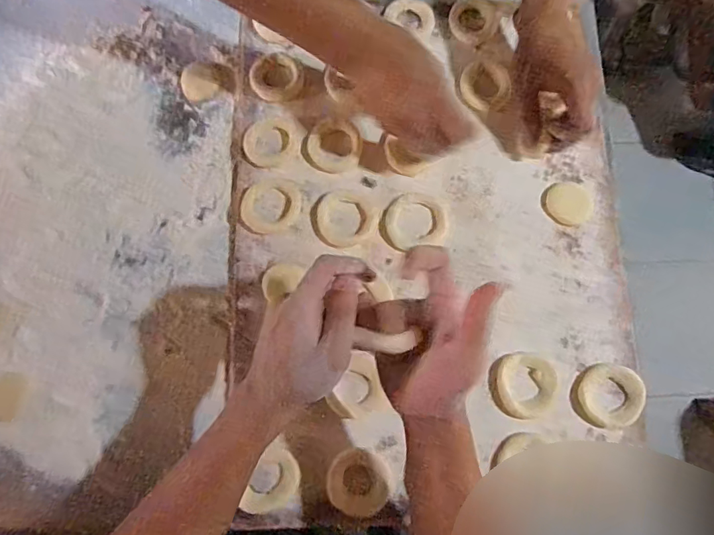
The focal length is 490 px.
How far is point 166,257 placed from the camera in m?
0.544

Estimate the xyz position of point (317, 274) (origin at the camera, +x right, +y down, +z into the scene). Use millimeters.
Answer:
(-29, 5, 365)

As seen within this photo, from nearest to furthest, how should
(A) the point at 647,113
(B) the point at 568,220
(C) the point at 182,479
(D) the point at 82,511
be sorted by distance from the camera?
(C) the point at 182,479
(D) the point at 82,511
(B) the point at 568,220
(A) the point at 647,113

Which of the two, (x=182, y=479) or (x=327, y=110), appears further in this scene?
(x=327, y=110)

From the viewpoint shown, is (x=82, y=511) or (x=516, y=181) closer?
(x=82, y=511)

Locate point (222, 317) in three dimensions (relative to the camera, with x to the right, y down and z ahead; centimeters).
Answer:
(-14.6, 5.4, 53.2)

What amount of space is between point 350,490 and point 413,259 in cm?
27.2

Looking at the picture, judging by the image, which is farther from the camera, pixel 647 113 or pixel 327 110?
pixel 647 113

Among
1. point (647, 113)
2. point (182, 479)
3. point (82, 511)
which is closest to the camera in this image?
point (182, 479)

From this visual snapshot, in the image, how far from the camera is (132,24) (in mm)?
600

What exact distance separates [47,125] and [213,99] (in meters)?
0.194

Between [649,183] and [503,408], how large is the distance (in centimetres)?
165.8

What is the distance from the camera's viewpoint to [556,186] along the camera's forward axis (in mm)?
563

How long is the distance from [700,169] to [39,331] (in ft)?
6.268

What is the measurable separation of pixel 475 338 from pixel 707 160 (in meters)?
1.727

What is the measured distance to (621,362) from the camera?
0.523 metres

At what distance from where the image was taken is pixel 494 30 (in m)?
0.609

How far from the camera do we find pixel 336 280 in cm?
36.5

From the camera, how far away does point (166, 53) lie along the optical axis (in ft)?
1.969

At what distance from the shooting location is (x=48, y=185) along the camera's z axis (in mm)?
556

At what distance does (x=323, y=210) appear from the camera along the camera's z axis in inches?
21.63

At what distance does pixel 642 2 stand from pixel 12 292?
1.837 metres

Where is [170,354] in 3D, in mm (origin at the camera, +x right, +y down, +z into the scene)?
(-198, 92, 522)
